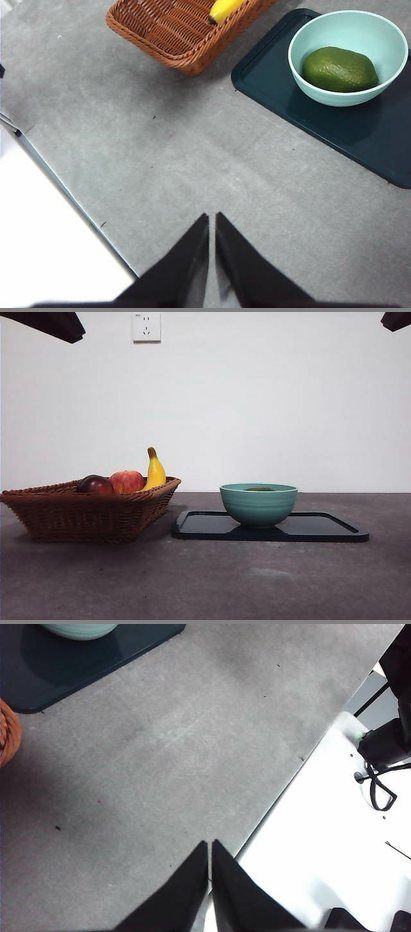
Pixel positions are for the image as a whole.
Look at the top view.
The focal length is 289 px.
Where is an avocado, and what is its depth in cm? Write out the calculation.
Pixel: (340, 70)
Endpoints: (303, 62), (377, 79)
Size in pixels = √((377 − 303)² + (79 − 62)²) = 76 px
Actual size ≈ 8.1 cm
Depth = focal length × actual size ÷ size in pixels = 289 × 8.1 ÷ 76 = 30.8 cm
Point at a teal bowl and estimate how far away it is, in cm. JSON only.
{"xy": [379, 38], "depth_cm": 32.9}
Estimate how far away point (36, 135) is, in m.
0.46
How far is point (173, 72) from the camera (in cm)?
44.7
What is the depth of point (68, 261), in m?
0.35
